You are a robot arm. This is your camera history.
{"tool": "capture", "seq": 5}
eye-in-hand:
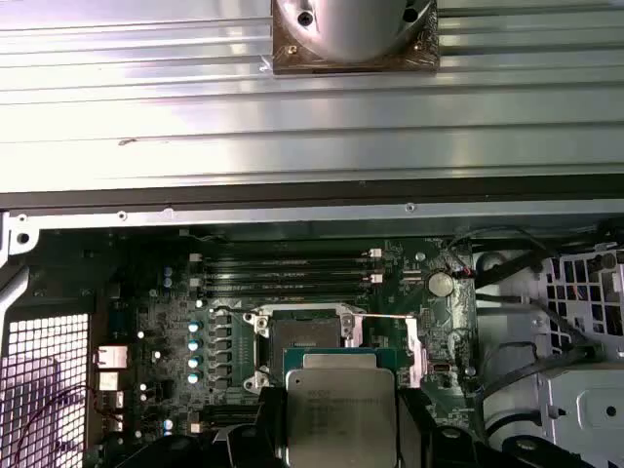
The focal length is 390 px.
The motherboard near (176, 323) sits 32.6 centimeters from the camera.
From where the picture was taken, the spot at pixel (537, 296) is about 33.5 centimeters away.
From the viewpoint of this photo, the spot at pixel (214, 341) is 32.2 centimeters away.
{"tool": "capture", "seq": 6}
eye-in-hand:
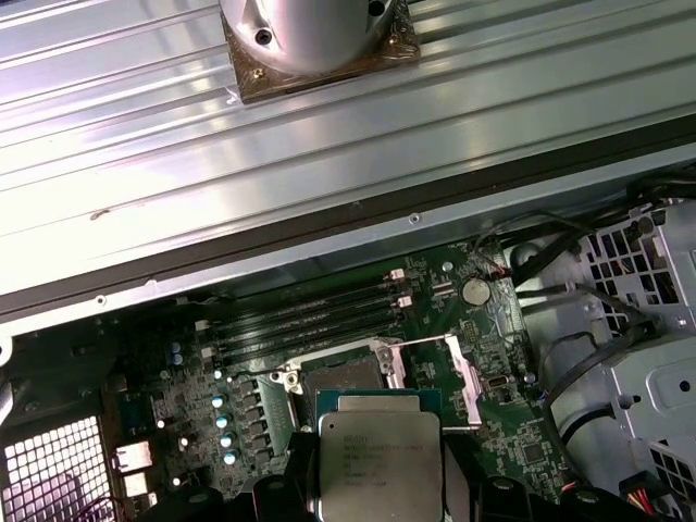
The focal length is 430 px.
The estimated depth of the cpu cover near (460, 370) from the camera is 31.5 centimeters.
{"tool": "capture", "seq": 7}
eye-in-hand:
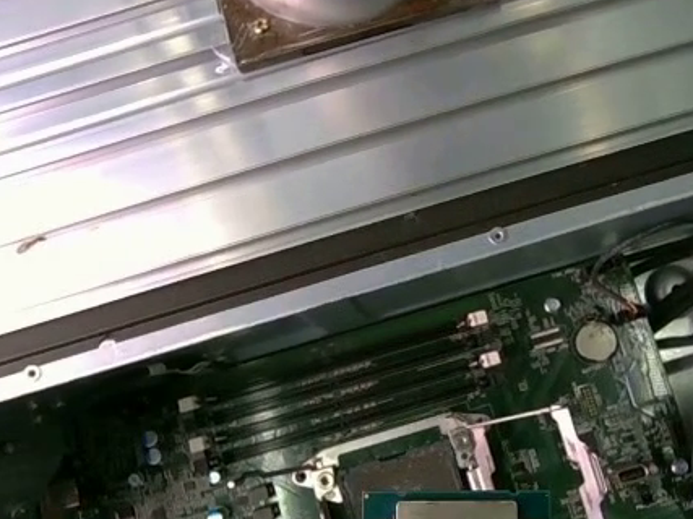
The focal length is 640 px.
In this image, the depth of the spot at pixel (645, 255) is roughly 32.9 centimeters.
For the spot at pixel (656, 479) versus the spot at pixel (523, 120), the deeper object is the spot at pixel (523, 120).
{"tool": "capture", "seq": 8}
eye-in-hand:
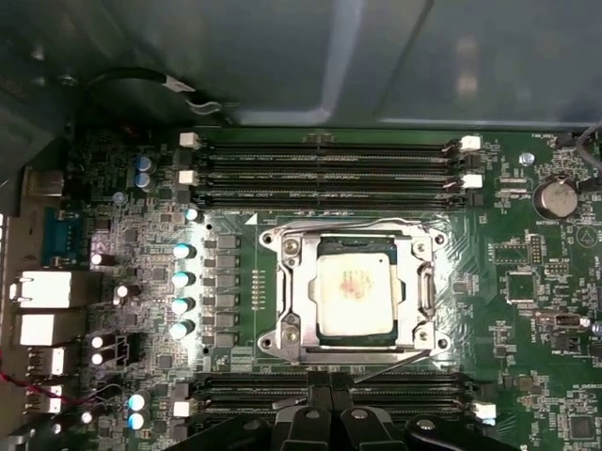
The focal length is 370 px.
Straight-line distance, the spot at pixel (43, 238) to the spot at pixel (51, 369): 6.6 centimeters.
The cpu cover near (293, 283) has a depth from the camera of 19.6 centimeters.
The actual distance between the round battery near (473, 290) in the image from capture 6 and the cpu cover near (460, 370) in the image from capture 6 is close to 5.9 centimeters.
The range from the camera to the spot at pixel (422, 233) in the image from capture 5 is 31.8 centimeters.
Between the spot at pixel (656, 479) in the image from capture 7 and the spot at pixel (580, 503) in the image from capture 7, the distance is 4.0 centimeters.
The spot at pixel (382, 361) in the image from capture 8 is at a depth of 19.6 centimeters.
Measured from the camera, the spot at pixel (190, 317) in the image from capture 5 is 32.6 centimeters away.
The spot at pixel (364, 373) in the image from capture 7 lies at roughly 32.2 centimeters from the camera.
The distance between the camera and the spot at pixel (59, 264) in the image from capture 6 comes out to 36.3 centimeters.
